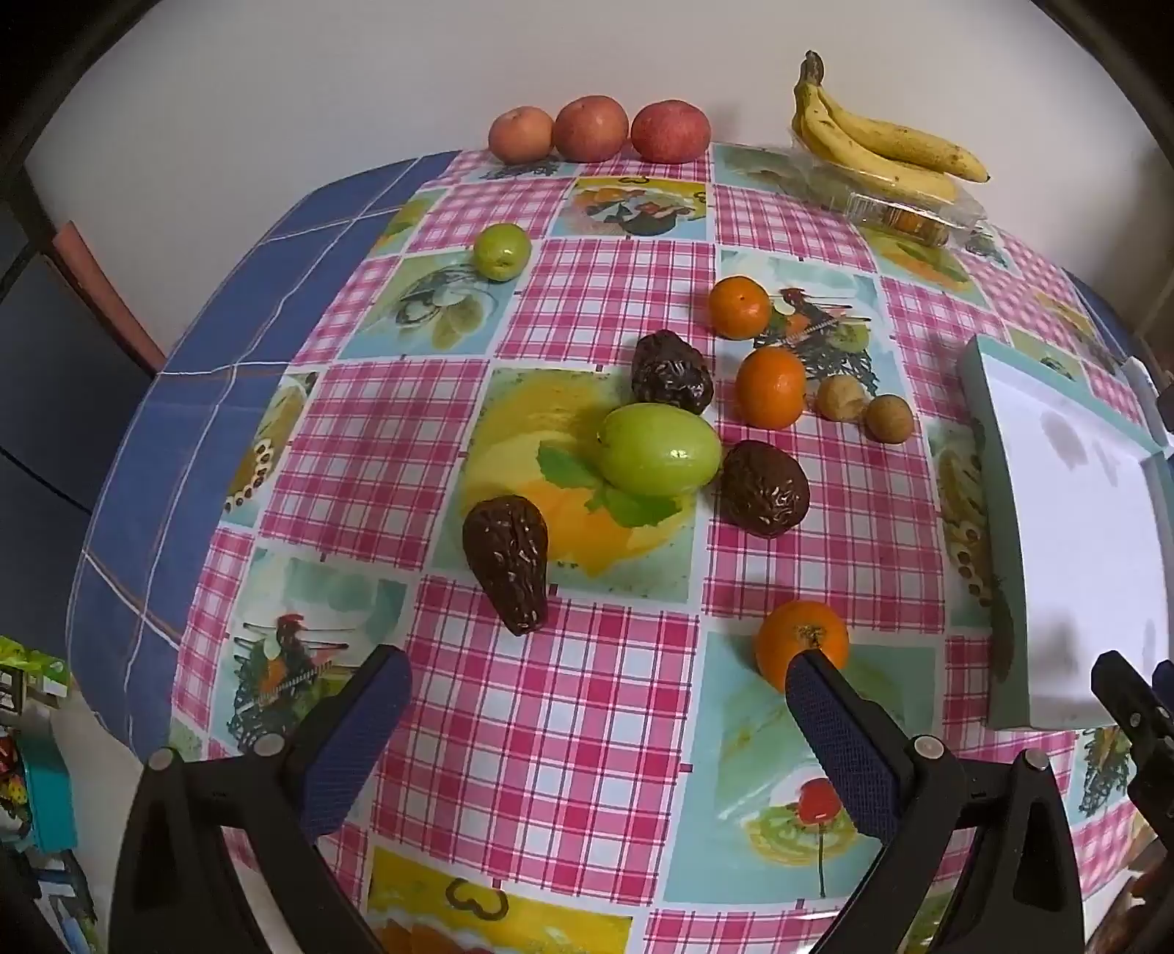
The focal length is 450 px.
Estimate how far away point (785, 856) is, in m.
0.131
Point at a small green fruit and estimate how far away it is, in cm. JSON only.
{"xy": [501, 251], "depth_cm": 24.7}
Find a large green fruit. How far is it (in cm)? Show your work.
Location: (658, 448)
Endpoints: (598, 448), (722, 453)
Apparent size = sqrt((722 - 598)^2 + (453 - 448)^2) = 124 px
Actual size: about 5.1 cm
Depth = focal length * actual size / apparent size = 450 * 5.1 / 124 = 18.5 cm
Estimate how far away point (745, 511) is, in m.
0.175
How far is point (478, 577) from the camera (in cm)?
17.6
